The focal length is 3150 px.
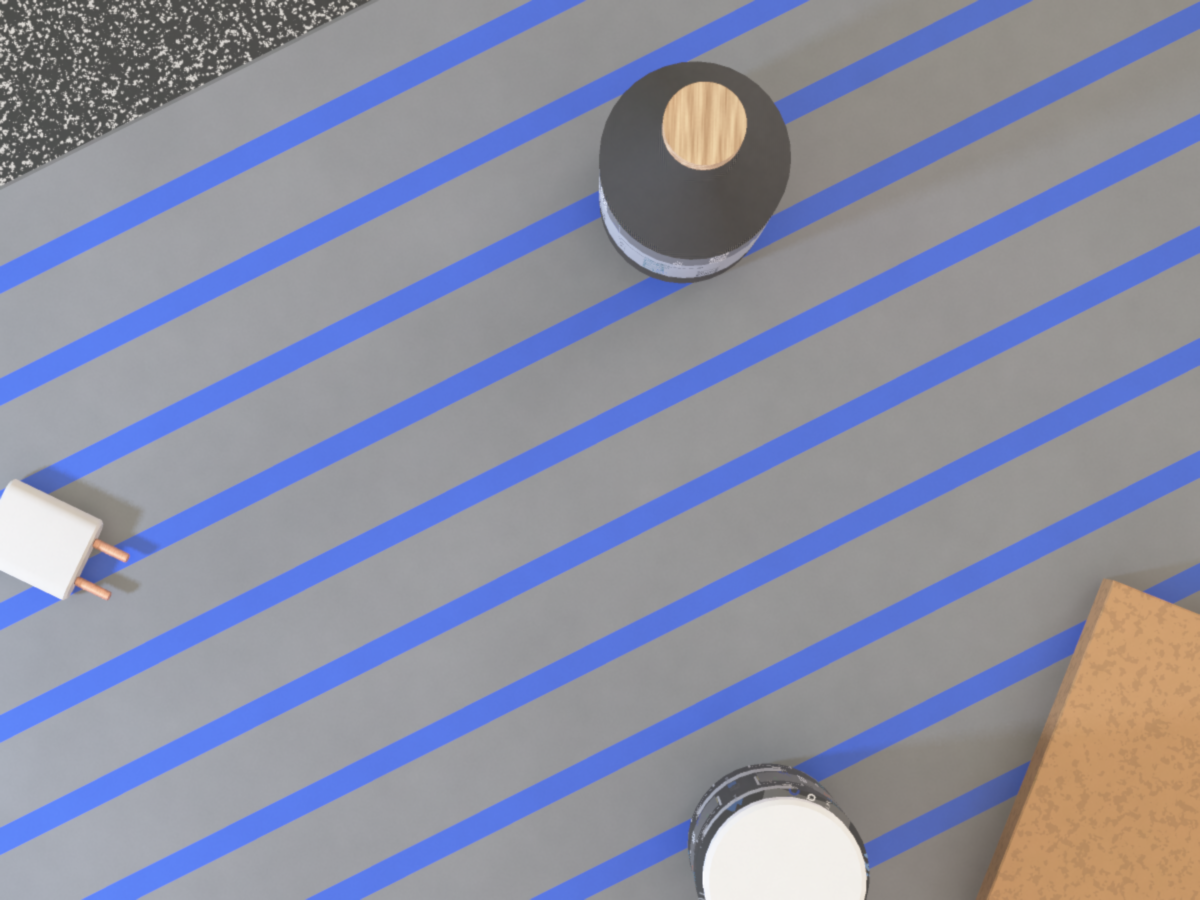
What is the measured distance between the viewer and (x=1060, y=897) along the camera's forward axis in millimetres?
1399

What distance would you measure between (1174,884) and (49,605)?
0.520 metres

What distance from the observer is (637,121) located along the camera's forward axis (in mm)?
1218

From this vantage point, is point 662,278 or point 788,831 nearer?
point 788,831

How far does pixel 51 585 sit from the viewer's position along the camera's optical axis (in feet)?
4.648

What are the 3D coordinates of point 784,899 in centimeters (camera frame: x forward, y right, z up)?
(128.6, 7.5, -18.3)

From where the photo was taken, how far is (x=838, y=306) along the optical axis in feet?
4.698

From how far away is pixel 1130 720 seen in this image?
140.0cm

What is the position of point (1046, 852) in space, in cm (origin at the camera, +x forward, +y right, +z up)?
(139.9, 19.8, -17.9)

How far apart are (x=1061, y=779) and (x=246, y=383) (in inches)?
16.03

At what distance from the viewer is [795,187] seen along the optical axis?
1.433m

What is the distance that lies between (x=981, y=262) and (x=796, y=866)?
1.012 feet

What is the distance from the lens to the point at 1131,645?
1.400 metres

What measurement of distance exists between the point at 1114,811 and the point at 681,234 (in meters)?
0.355

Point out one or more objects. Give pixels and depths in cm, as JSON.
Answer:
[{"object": "bottle", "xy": [691, 170], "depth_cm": 116.0}]

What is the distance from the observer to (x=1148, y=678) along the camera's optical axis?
1.400 meters

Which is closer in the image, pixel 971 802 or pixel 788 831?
pixel 788 831
